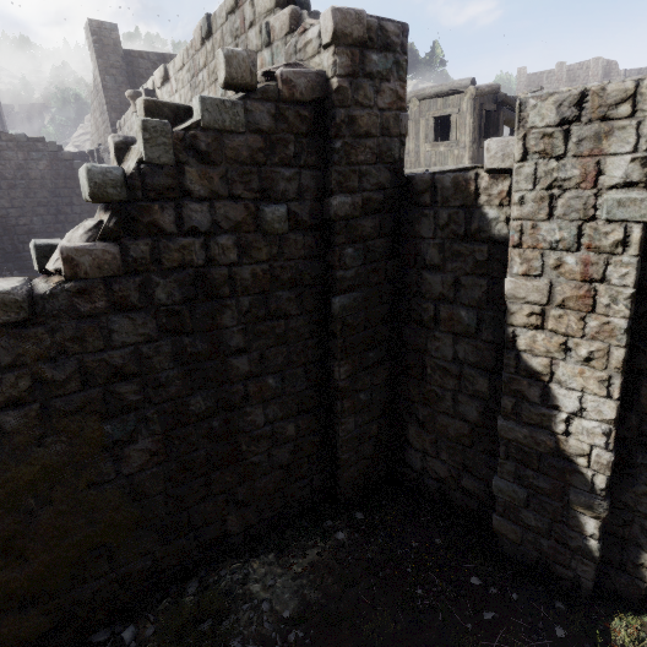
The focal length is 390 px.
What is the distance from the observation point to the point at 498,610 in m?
5.28

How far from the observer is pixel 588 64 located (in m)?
52.1

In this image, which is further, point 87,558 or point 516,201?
point 87,558

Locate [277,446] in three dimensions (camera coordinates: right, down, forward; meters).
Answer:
(-0.72, 1.94, 6.30)

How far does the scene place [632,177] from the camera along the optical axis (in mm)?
3772

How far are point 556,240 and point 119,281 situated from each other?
500cm

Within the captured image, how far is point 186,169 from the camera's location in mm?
4578

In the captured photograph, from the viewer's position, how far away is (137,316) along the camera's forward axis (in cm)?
471

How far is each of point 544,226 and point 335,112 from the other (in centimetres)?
300

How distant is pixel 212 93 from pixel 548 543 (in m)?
10.4

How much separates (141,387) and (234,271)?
1.84 meters

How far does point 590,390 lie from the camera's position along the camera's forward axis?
4562mm

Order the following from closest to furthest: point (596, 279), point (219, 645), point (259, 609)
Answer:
1. point (596, 279)
2. point (219, 645)
3. point (259, 609)

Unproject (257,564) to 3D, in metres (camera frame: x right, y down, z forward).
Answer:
(-0.98, 3.63, 6.06)

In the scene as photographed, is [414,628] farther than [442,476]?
No

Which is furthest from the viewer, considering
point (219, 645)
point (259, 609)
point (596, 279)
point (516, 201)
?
point (259, 609)

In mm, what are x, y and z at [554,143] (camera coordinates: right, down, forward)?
(2517, -1958, 4135)

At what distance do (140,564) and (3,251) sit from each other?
20.0 meters

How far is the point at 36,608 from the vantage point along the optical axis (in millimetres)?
4800

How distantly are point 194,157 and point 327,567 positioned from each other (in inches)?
235

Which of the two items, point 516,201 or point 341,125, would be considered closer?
point 516,201

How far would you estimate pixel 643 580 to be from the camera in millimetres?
5104

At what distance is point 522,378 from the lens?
507cm
